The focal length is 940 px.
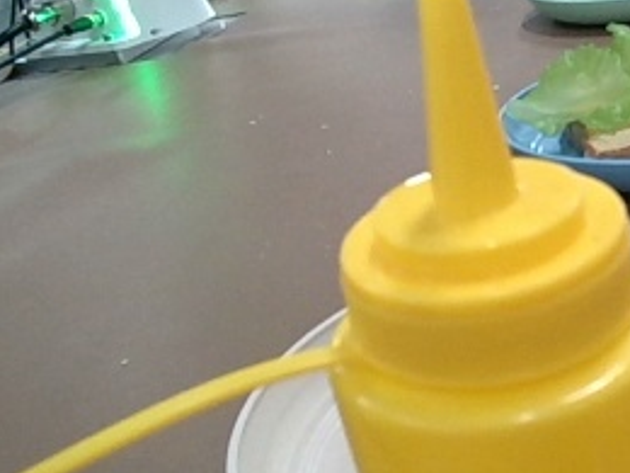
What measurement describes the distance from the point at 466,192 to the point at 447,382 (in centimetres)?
2.1

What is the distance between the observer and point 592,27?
78.3 cm

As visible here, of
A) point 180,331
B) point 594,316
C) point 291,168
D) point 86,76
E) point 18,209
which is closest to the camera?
point 594,316

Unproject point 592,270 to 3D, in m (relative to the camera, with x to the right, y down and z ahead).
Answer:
(0.030, 0.004, 0.099)

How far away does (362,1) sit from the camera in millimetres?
1090

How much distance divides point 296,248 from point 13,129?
1.544 feet

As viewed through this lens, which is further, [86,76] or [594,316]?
[86,76]

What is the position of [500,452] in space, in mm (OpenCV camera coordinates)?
(21, 24, 102)

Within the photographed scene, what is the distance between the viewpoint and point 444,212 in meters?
0.106

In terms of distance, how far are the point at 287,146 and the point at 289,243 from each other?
0.171 metres

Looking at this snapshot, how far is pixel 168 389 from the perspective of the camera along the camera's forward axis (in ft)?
1.332

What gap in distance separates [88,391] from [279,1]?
0.874m

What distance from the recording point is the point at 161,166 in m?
0.696

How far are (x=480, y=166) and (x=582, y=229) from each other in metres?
0.014

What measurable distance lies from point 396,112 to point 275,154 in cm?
9.5

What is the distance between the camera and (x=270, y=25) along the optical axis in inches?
42.55

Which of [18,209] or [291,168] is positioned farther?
[18,209]

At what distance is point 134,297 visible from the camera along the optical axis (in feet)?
1.642

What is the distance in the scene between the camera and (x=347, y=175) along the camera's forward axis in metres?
0.588

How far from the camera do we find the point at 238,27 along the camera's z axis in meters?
1.103

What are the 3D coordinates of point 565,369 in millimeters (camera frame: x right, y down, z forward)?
(28, 15, 101)

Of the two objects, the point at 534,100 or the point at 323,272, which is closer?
the point at 323,272

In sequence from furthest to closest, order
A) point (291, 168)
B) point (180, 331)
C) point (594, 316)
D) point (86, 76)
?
point (86, 76) → point (291, 168) → point (180, 331) → point (594, 316)
